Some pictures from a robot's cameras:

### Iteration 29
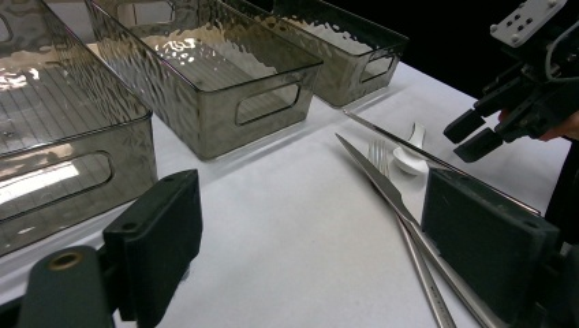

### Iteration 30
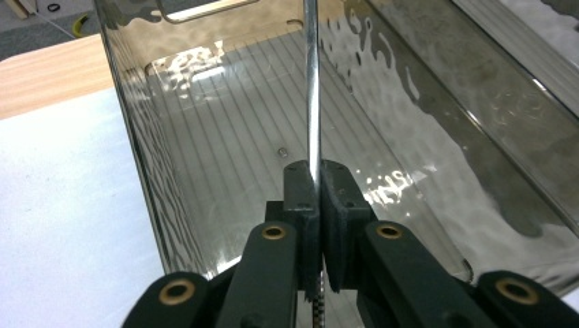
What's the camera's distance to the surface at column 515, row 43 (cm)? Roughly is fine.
~27 centimeters
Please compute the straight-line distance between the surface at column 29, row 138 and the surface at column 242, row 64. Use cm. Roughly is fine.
~17 centimeters
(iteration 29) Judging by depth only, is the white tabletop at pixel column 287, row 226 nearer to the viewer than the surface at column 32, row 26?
Yes
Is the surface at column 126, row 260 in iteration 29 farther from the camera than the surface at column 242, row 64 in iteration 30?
No
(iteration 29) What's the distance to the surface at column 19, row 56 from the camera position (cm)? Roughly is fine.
~33 centimeters
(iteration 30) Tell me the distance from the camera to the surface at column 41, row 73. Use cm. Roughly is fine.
~25 centimeters
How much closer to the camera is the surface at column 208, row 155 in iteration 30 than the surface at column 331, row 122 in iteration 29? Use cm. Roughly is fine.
17 centimeters
